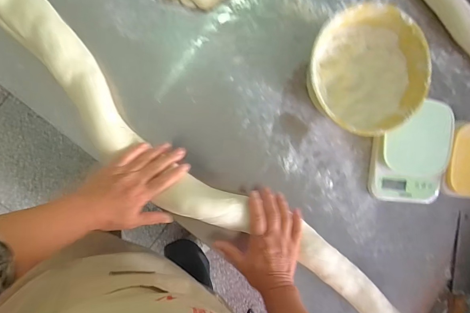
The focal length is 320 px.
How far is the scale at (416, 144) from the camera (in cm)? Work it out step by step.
Edge pixels: (427, 98), (426, 204)
True span ≈ 20.6 cm
Span in pixels = sqrt((427 - 426)^2 + (204 - 98)^2) = 106 px
Distance from the camera = focal length * true span / span in pixels = 320 * 20.6 / 106 = 62.2 cm
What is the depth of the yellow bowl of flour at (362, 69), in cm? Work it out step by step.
Edge pixels: (369, 1), (369, 137)
True span ≈ 24.0 cm
Span in pixels = 137 - 1 = 136 px
Distance from the camera = focal length * true span / span in pixels = 320 * 24.0 / 136 = 56.5 cm
